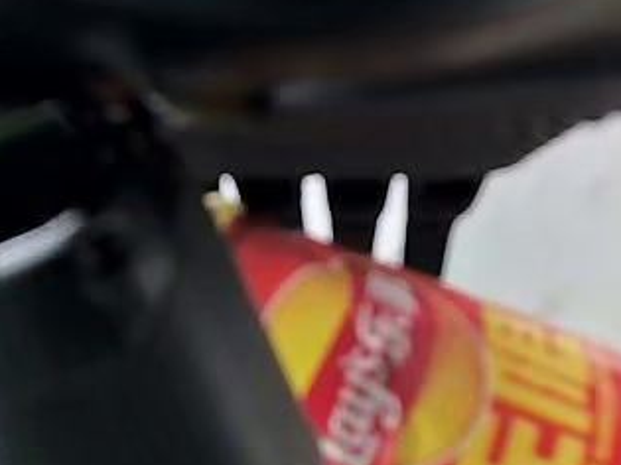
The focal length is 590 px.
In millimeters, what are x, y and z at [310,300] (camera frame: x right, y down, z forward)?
(0, 14, 120)

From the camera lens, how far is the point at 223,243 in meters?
0.064

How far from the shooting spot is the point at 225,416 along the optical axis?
0.201 feet

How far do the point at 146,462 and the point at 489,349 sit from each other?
77mm

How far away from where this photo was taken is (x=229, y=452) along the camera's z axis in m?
0.062

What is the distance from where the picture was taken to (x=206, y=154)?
0.072 m

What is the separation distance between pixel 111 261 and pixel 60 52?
18 millimetres

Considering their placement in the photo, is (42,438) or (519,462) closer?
(42,438)

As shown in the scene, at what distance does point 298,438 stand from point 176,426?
1.6 cm

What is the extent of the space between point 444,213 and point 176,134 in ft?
0.230

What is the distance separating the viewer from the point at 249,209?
124mm

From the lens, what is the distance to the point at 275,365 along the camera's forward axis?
68 mm

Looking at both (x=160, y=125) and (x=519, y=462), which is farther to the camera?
(x=519, y=462)

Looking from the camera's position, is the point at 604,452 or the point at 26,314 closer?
the point at 26,314

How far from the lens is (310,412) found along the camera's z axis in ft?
0.342

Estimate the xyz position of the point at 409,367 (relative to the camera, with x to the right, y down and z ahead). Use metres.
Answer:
(0.019, 0.027, 0.114)

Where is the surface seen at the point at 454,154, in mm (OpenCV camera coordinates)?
(17, -9, 70)

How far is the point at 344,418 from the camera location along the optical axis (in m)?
0.107

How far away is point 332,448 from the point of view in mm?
105

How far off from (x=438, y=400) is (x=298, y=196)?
0.049 m
